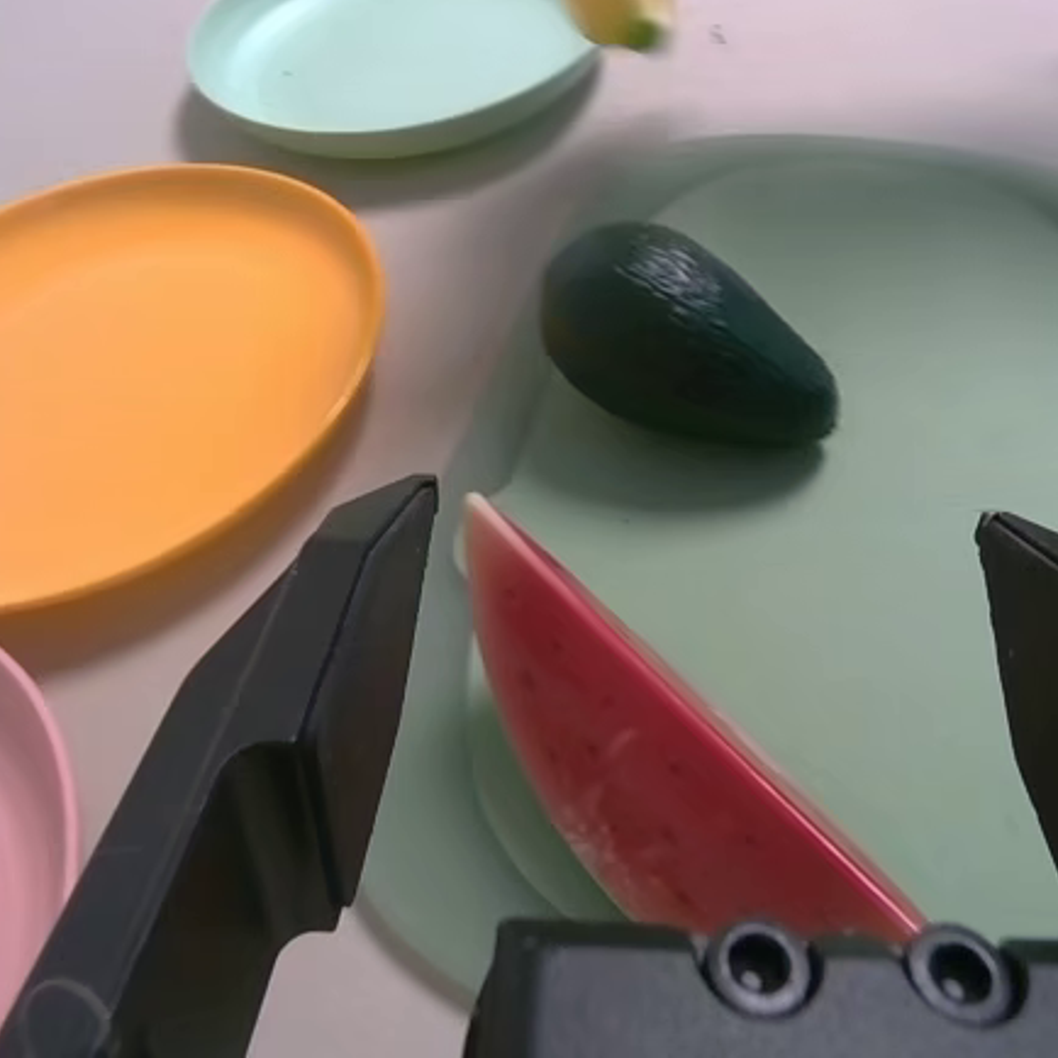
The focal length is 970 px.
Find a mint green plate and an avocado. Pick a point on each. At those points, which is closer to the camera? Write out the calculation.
Mint green plate: at (410, 35), depth ≈ 47.2 cm
Avocado: at (659, 332), depth ≈ 27.6 cm
Comparison: 27.6 < 47.2
Closer: avocado
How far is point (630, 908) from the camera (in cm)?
20.7
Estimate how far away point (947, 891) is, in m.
0.223
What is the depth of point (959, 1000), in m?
0.059
